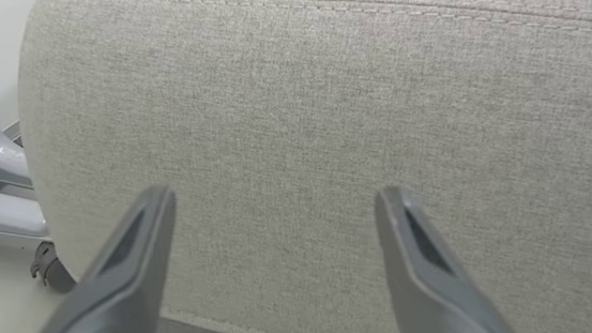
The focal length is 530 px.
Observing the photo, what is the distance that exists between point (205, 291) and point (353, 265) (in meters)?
0.104

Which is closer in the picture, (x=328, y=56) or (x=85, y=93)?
(x=328, y=56)

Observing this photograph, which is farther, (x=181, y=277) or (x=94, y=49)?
(x=181, y=277)

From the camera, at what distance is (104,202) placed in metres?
0.310

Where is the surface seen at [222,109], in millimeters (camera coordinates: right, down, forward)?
(-36, -28, 255)

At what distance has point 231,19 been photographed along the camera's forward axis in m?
0.248

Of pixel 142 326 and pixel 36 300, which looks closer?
pixel 142 326

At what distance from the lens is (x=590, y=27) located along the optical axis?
211 millimetres

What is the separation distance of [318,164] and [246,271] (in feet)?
0.298

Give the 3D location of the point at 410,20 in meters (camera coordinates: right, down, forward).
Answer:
(0.050, -0.064, 0.228)

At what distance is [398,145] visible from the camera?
0.236 meters

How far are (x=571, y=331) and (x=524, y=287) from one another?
36mm

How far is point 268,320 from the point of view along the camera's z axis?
327 millimetres

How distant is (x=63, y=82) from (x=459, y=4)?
0.209 metres

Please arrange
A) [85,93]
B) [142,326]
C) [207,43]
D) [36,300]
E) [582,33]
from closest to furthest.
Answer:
[142,326], [582,33], [207,43], [85,93], [36,300]

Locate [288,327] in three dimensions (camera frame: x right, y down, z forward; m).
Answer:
(-0.004, 0.100, 0.325)

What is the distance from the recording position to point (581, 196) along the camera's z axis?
222 millimetres

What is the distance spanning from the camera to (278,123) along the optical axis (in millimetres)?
249

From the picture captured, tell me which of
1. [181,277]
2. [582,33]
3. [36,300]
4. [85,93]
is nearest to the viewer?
[582,33]

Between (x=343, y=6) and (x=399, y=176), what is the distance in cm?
8.1

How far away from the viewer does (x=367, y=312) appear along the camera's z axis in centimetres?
29.4

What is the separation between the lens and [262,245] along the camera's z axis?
288 mm

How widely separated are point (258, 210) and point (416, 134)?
0.093 m
